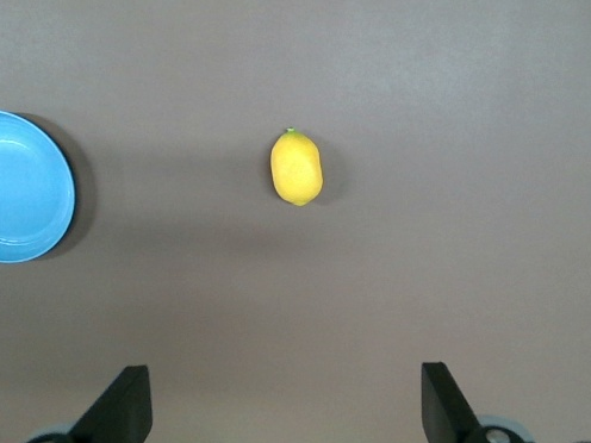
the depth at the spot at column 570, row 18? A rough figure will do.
Approximately 52 cm.
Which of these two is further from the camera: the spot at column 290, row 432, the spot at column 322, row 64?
The spot at column 290, row 432.
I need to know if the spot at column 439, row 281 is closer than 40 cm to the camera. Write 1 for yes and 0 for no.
0
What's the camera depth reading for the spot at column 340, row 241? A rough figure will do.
Approximately 61 cm.
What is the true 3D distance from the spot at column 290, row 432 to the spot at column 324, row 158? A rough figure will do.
Approximately 41 cm.
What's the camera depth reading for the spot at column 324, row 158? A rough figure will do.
Approximately 58 cm.
